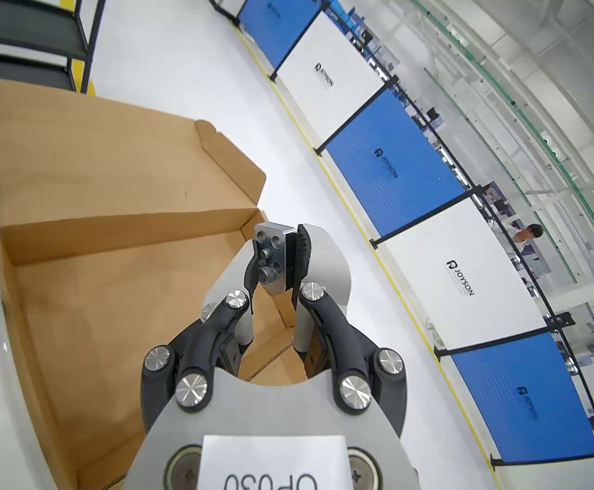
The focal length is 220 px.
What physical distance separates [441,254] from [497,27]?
14.782ft

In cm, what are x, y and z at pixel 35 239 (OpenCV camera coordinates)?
(-22.8, -0.1, 20.0)

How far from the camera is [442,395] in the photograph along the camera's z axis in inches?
81.67

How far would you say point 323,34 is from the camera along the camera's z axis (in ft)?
8.78

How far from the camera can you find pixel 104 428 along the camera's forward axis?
20.1 cm

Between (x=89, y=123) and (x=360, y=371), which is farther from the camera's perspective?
(x=89, y=123)

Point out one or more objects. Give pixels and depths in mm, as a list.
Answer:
- small drilled metal plate (271, 248): 121 mm
- cardboard box (93, 278): 250 mm

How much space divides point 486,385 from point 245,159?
3.37 meters

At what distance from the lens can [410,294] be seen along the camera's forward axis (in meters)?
2.68

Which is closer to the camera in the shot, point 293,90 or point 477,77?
point 293,90

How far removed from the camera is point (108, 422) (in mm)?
205

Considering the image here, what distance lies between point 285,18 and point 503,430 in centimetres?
554.6

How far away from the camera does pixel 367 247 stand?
2.53m

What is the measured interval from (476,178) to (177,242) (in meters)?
4.70

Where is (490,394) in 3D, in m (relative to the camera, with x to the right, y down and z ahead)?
(2.241, 1.663, 2.222)

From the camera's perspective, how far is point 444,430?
5.965 ft

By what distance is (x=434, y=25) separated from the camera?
3696 mm
